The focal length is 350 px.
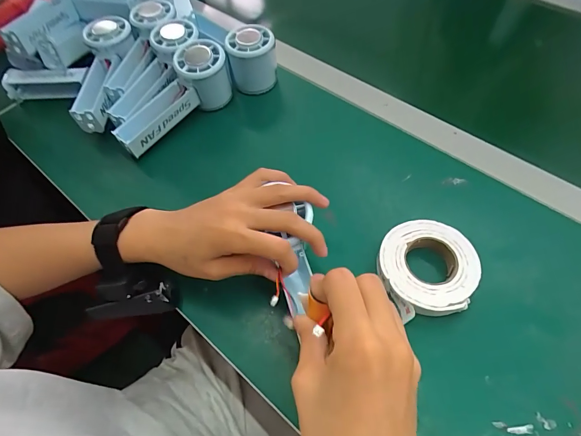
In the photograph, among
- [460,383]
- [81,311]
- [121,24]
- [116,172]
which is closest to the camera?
[460,383]

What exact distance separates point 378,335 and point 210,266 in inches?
5.51

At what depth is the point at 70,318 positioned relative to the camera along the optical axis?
2.936ft

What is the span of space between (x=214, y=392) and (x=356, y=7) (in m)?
0.925

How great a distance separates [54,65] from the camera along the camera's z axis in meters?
0.434

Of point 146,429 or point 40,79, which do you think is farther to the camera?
point 40,79

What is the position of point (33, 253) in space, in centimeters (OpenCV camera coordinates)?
(-21.9, 3.0, 29.6)

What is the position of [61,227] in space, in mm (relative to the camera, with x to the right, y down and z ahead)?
(-198, 8, 301)

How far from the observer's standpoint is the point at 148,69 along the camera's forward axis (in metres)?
0.420

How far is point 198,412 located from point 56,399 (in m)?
0.144

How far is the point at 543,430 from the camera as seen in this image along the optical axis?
0.804ft

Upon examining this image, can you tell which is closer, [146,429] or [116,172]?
[146,429]

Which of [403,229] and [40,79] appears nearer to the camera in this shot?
[403,229]

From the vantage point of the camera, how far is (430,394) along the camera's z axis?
25.8 cm

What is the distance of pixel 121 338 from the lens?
0.936 metres

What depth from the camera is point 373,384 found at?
5.99 inches

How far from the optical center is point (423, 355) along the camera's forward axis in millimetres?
268

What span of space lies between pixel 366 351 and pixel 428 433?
14.8cm

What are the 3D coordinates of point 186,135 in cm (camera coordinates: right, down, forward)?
(-12.3, -9.7, 41.1)

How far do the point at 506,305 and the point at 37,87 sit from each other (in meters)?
0.575

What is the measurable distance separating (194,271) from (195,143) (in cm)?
20.2

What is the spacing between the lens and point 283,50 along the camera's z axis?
0.471 metres

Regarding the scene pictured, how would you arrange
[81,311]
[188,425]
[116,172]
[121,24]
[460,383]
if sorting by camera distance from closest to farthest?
[460,383] → [188,425] → [116,172] → [121,24] → [81,311]
